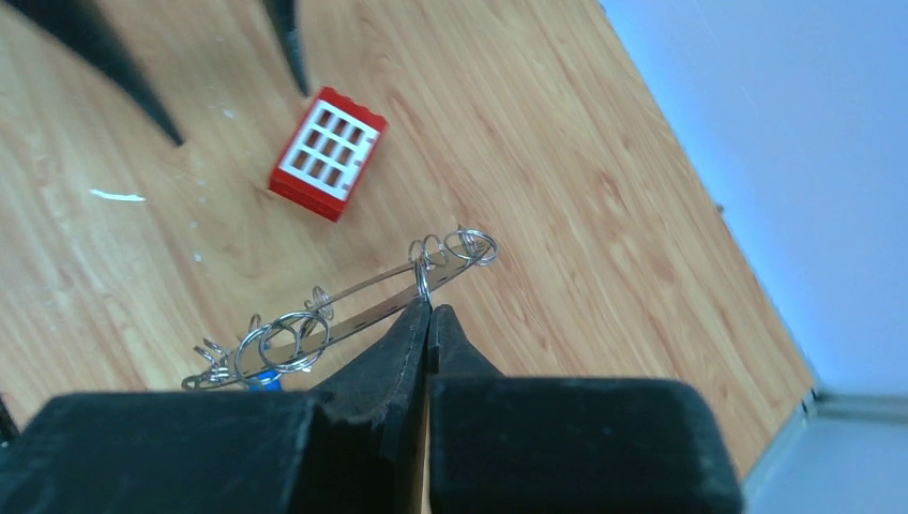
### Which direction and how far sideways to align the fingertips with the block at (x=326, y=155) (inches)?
3.8 inches to the left.

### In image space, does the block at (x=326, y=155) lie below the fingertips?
No.

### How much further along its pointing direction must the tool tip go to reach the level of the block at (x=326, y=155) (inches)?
~8.7 inches.

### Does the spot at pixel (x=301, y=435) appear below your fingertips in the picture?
Yes.

